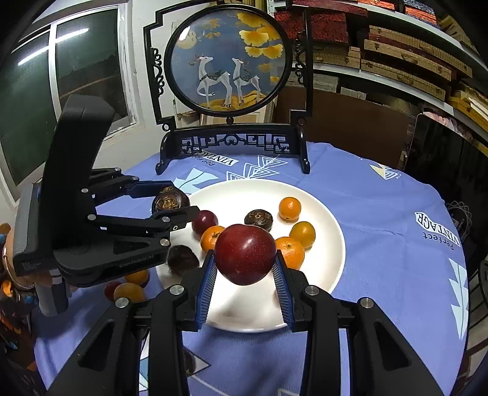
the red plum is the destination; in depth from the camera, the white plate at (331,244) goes closer
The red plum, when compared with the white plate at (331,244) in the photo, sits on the left.
